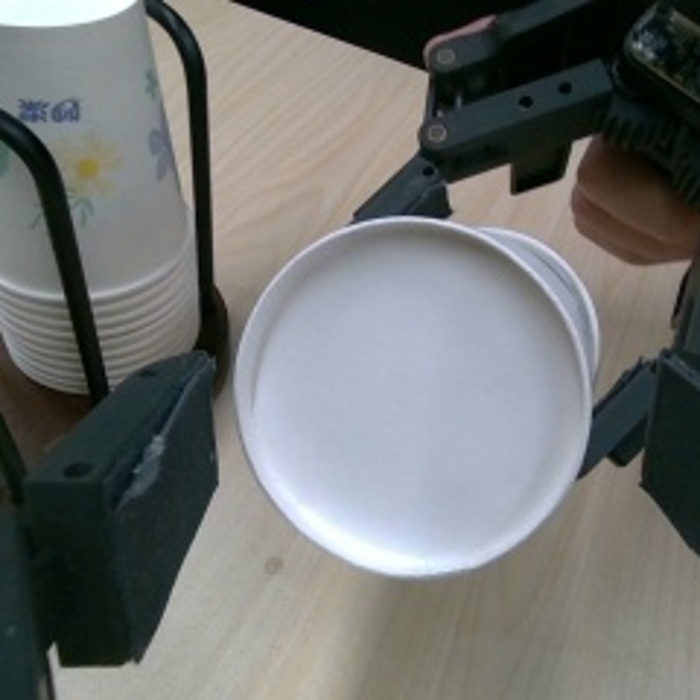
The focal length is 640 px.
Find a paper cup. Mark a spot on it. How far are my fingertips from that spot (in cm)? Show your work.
Where the fingertips would meet: at (424, 392), depth ≈ 11.4 cm
Paper cup: at (415, 371), depth ≈ 9.6 cm
Ahead = object depth - fingertip depth = 9.6 - 11.4 = -1.8 cm
Right of the fingertips ≈ -0.3 cm
Down from the fingertips ≈ -0.4 cm
Total distance = √(ahead² + right² + down²) = √((-1.8)² + (-0.3)² + (-0.4)²) = 1.9 cm
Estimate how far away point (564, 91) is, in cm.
16.0
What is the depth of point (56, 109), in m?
0.16
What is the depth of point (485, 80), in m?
0.17
